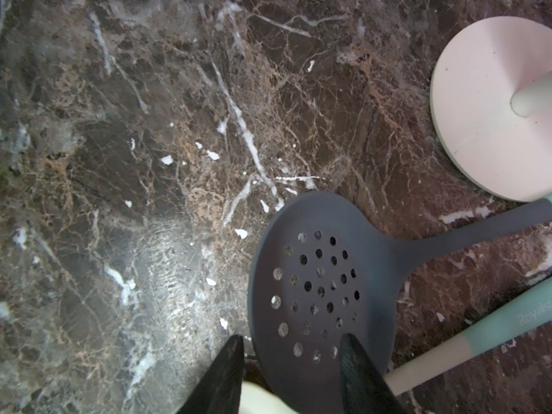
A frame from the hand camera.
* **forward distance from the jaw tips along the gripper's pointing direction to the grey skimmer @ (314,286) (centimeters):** 2.8
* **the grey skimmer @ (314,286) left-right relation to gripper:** right
